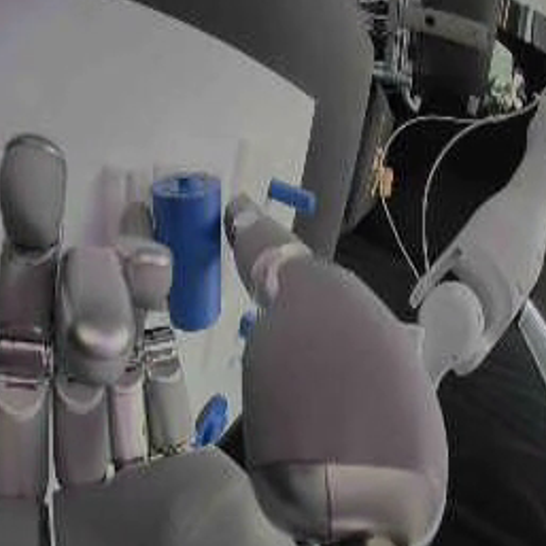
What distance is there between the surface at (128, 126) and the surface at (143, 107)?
0.5 inches
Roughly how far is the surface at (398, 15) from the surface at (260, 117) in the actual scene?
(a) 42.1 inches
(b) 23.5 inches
(a) 42.1 inches
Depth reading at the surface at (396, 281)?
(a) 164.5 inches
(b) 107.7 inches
(b) 107.7 inches
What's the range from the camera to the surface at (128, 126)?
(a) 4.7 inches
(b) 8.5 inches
(a) 4.7 inches
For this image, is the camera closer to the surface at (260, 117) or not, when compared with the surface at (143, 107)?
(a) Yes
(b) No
(b) No
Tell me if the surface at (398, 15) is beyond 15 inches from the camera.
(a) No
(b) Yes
(b) Yes
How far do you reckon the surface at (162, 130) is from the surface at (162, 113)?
0.3 inches
